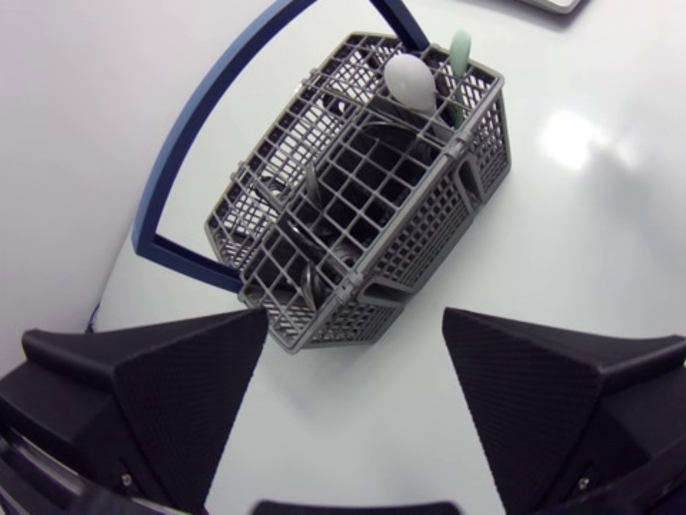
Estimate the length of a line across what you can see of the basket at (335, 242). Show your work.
True size ≈ 17.7 cm
Edge pixels: (276, 122), (447, 254)
Size in pixels = √((447 - 276)² + (254 - 122)²) = 216 px
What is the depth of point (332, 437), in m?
0.28
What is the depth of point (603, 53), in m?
0.24
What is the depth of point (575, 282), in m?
0.22
